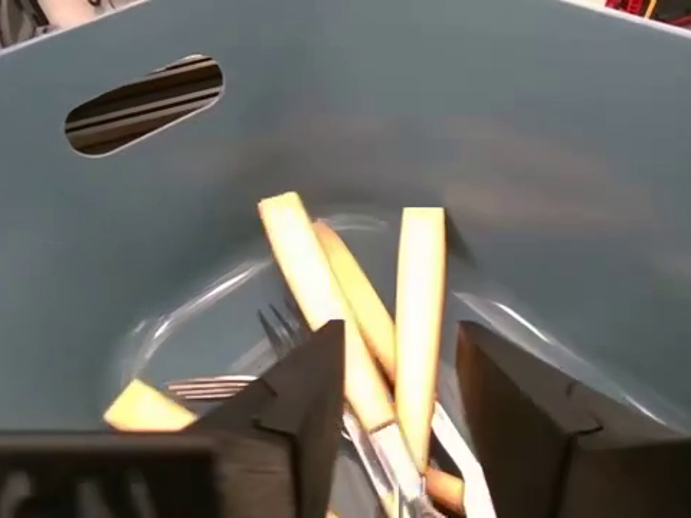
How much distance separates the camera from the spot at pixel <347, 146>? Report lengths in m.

0.231 m.

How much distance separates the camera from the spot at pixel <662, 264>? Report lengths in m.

0.143 m.

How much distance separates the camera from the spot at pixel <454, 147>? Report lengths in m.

0.190 m.

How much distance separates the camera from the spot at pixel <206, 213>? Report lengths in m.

0.222 m.

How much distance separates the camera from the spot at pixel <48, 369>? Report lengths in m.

0.167 m.

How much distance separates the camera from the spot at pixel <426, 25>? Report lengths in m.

0.168 m.

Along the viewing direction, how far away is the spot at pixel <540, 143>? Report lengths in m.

0.157 m.

